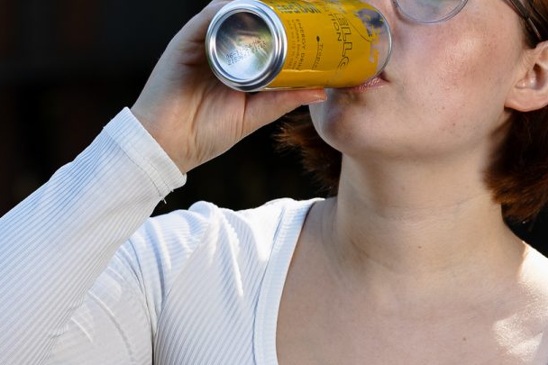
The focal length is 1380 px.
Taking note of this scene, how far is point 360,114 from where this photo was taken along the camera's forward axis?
7.33 feet

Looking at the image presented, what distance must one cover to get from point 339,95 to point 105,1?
63.3 ft

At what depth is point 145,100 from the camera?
213cm

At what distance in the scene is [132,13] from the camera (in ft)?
68.8

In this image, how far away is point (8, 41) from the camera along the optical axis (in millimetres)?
21753

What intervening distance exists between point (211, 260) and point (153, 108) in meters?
0.40

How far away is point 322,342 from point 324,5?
2.01 ft

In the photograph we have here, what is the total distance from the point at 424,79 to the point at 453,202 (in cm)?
29

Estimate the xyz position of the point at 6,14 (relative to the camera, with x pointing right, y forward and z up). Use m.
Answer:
(-4.21, 21.74, 2.64)

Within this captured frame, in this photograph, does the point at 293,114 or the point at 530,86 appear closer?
the point at 530,86

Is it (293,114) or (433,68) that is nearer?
(433,68)

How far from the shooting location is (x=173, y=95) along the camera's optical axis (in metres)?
2.14

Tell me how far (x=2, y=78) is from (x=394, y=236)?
64.8 feet

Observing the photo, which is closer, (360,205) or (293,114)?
(360,205)

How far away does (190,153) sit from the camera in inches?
84.8

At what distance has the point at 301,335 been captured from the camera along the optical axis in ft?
7.77

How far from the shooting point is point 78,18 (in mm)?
21295

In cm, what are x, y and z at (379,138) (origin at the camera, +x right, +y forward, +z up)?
(17, 225, 7)

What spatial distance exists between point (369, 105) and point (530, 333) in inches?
20.0

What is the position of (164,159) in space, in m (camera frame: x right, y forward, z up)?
(-0.17, 2.09, 0.03)

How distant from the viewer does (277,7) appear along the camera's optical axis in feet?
6.44
